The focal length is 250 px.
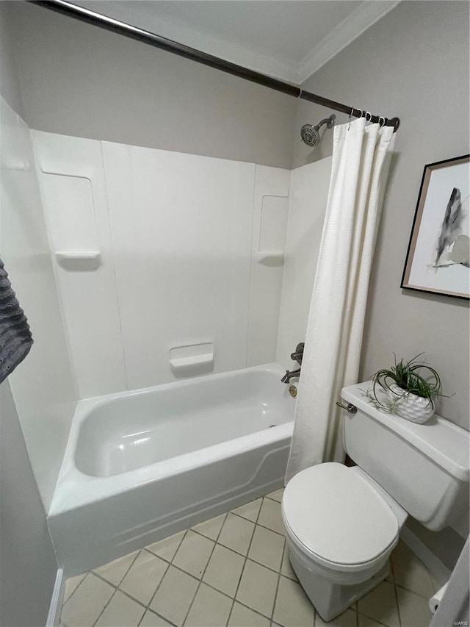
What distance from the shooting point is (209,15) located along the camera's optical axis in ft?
4.13

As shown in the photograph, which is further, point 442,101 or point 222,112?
point 222,112

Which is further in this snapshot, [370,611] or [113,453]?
[113,453]

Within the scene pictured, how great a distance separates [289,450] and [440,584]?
777 millimetres

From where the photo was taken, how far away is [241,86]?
153 cm

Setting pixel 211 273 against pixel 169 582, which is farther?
pixel 211 273

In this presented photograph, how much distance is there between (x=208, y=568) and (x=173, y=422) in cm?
85

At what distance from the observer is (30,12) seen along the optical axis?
1.11 metres

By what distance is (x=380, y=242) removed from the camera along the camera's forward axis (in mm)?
1242

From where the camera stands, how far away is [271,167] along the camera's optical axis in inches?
67.8

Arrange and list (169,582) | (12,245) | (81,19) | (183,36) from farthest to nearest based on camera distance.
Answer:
1. (183,36)
2. (169,582)
3. (12,245)
4. (81,19)

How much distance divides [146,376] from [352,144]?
1.74 m

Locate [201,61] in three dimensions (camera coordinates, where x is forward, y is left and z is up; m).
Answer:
(0.83, 0.11, 0.82)

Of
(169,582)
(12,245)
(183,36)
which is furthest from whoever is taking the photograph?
(183,36)

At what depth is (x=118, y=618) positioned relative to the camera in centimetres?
97

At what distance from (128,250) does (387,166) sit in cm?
142

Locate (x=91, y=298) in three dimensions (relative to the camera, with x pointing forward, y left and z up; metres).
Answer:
(1.50, 0.85, 0.09)

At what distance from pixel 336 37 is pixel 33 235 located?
1810mm

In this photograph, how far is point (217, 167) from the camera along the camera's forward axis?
1588 millimetres

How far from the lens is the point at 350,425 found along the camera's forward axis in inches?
45.9

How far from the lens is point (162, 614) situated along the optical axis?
98 centimetres

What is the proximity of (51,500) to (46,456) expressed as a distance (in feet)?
0.56

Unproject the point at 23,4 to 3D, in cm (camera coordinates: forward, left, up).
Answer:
(110, 92, 134)
